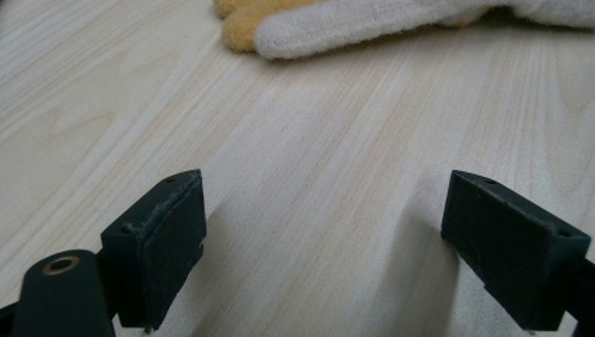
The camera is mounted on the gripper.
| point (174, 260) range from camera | 7 cm |
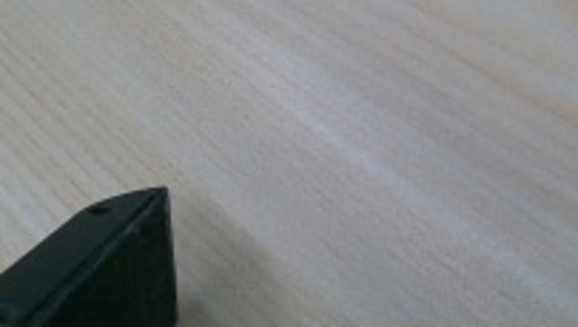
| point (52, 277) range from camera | 7 cm |
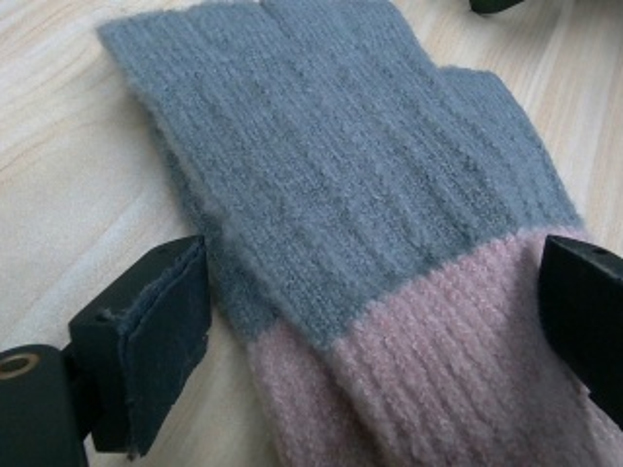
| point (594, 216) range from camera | 15 cm |
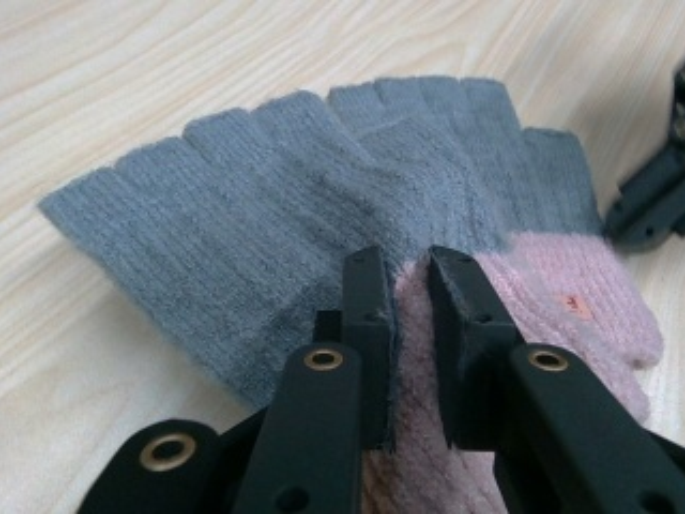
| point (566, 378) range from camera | 6 cm |
